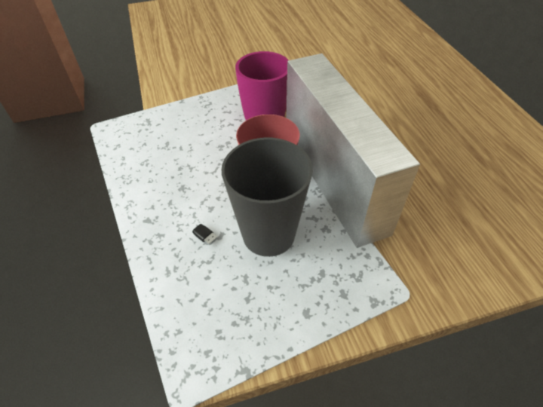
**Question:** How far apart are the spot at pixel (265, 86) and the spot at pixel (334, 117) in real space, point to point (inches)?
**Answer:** 6.0

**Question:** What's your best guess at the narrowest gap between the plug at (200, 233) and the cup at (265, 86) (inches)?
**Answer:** 7.7

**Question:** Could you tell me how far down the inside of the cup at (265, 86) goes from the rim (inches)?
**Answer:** 3.2

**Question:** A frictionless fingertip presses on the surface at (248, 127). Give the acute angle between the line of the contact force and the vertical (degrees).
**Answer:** 81

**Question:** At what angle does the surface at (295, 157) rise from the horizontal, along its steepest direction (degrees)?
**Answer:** 83

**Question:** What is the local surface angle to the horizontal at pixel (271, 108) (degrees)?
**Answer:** 84

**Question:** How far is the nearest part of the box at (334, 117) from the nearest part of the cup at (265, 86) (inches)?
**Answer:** 0.8

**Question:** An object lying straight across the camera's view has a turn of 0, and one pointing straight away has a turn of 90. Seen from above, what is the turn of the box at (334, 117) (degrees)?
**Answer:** 69

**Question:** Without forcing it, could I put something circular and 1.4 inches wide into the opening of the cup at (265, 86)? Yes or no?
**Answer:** Yes.

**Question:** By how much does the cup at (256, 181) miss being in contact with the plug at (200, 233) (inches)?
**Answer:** 1.1

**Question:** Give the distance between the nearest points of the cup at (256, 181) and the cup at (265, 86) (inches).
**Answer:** 5.9

